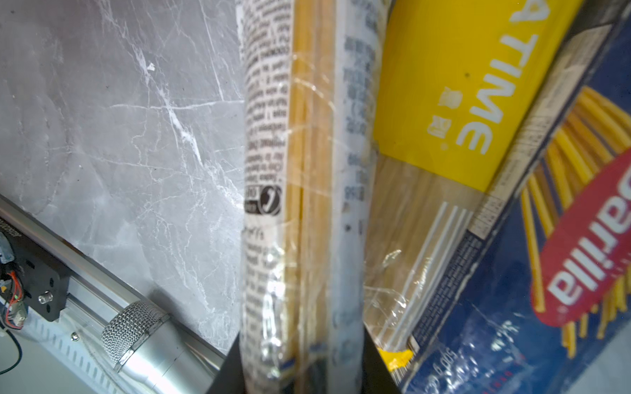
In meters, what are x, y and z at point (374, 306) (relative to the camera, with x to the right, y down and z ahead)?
(0.034, 0.058, 0.140)

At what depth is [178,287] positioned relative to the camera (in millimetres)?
223

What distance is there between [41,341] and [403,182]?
459 millimetres

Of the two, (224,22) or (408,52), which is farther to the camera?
(224,22)

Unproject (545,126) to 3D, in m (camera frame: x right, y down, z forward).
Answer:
(0.105, -0.031, 0.111)

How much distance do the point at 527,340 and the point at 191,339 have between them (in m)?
0.255

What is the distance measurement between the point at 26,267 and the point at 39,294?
31mm

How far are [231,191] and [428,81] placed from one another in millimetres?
152

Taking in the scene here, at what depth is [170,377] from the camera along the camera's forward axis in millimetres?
203

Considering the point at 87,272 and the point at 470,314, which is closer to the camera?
the point at 470,314

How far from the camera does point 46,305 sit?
265 millimetres

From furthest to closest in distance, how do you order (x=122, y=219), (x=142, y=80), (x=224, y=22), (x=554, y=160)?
(x=122, y=219), (x=142, y=80), (x=224, y=22), (x=554, y=160)

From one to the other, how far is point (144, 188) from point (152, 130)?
51 mm

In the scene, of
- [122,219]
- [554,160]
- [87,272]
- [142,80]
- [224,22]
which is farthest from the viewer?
[87,272]

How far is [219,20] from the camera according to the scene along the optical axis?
0.543 feet

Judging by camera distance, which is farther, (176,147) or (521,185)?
(176,147)

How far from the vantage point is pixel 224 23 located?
0.542ft

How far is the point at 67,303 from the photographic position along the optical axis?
0.886 ft

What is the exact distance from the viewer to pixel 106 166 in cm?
21.7

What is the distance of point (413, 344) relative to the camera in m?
0.144

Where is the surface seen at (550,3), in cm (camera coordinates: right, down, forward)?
(10.3, -7.9, 10.3)

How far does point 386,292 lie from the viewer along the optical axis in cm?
13.7

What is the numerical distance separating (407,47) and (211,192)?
0.547 feet
